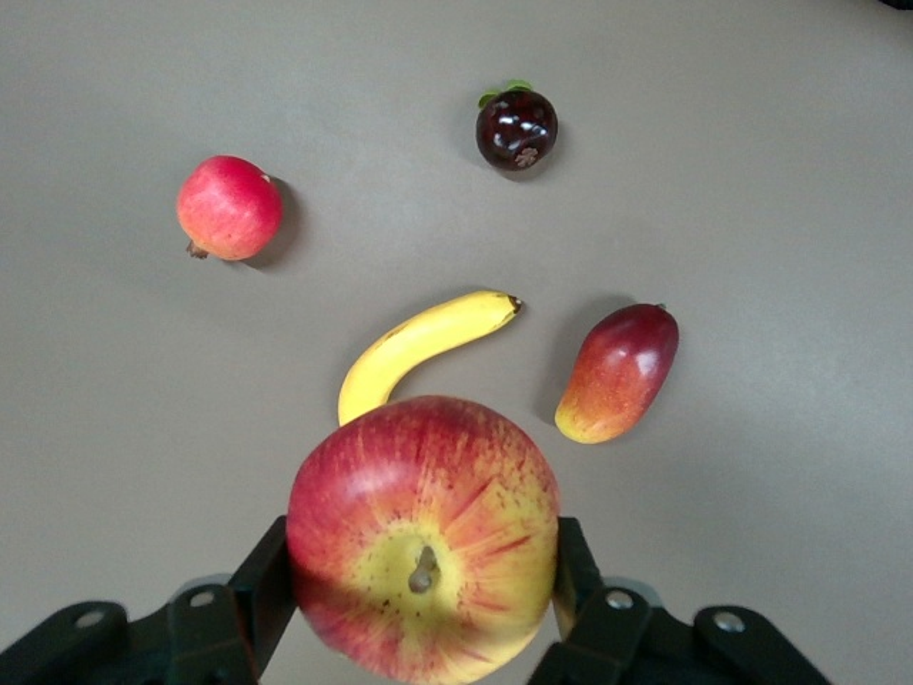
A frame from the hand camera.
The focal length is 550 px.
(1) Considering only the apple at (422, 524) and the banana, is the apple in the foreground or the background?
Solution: the foreground
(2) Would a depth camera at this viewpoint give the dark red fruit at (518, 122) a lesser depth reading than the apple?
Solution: no
